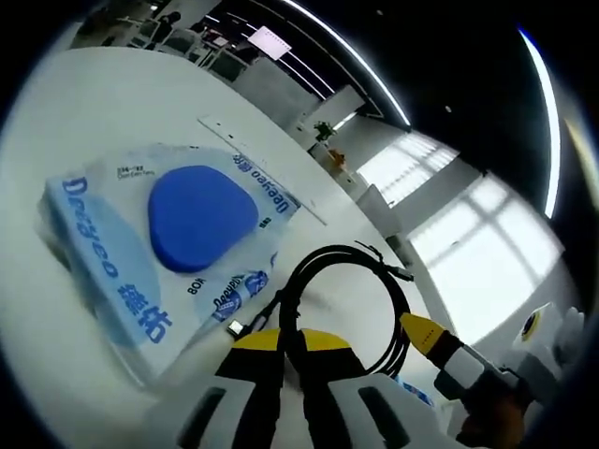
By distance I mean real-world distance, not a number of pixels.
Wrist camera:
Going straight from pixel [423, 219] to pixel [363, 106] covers 14.0 feet.
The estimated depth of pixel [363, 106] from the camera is 15.0 feet.
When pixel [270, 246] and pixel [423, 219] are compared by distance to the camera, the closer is pixel [270, 246].
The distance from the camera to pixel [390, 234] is 5.9 feet.
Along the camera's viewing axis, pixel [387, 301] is 1.3 feet out.
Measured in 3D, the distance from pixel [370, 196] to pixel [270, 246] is 4.4 feet.
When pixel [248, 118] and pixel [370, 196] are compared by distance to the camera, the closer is pixel [248, 118].
